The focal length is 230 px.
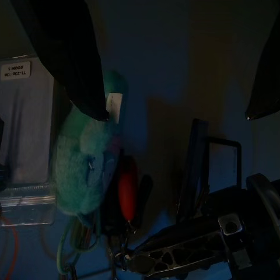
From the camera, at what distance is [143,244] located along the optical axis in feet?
0.504

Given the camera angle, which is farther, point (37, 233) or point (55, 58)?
point (37, 233)

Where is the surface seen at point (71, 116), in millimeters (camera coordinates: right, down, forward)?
(-41, -14, 145)

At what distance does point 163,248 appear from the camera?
5.77 inches

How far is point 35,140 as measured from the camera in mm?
153

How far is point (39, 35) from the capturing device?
0.214ft

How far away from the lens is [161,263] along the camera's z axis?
146 mm

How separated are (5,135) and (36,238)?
0.074m

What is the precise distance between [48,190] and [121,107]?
0.072 m

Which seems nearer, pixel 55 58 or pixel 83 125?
pixel 55 58

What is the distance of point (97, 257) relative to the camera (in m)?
0.178

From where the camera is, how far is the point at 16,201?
0.151 meters

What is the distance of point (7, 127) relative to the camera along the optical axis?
156 mm

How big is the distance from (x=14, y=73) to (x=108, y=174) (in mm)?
98

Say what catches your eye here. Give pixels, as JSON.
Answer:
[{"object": "clear plastic card holder", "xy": [14, 116]}]

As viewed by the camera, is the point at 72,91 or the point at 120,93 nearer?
the point at 72,91

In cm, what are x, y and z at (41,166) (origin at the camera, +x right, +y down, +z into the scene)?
(-6.2, 1.7, 15.0)
